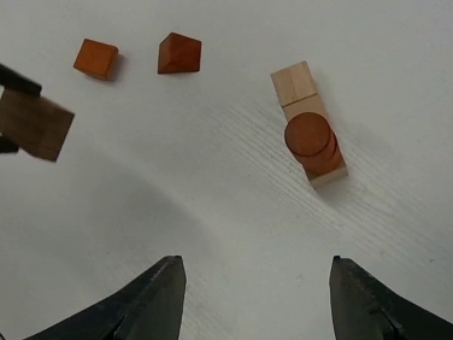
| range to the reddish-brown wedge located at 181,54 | 41.1 cm |
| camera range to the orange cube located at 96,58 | 42.6 cm |
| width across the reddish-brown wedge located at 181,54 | 3.6 cm |
